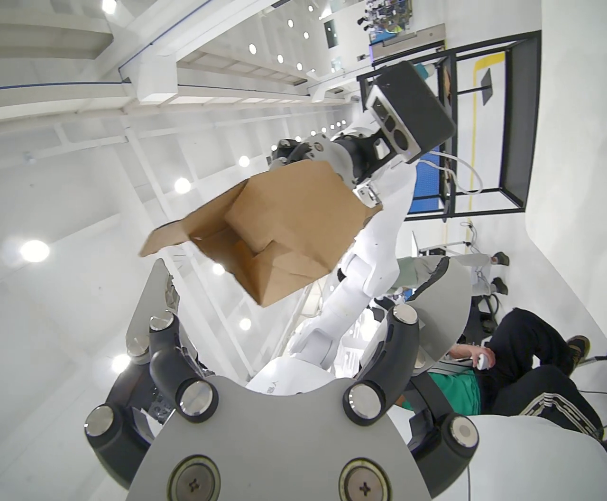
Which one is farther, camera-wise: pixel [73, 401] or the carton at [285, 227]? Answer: pixel [73, 401]
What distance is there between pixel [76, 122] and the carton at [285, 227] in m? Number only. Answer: 3.98
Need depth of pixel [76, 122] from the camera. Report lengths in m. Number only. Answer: 2.75
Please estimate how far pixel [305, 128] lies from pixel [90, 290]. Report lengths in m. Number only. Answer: 5.42
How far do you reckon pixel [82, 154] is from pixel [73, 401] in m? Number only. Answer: 3.06
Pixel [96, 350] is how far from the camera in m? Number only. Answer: 2.89
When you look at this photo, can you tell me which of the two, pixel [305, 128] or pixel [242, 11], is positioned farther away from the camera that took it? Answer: pixel [305, 128]
